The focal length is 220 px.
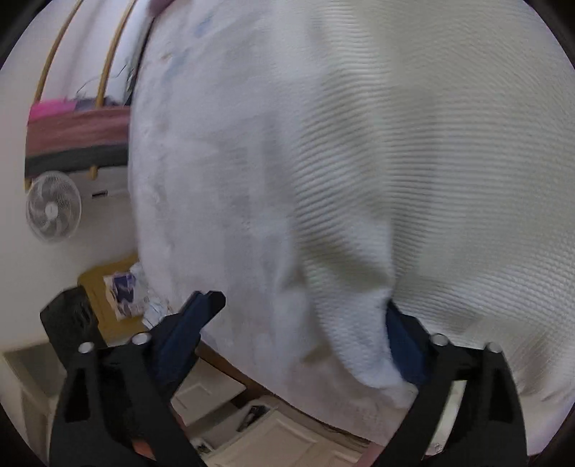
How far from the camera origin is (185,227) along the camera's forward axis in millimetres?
324

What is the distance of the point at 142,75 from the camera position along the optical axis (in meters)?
0.444

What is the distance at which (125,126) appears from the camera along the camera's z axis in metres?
0.780

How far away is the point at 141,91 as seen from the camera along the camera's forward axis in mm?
443

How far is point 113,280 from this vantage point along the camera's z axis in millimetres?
992
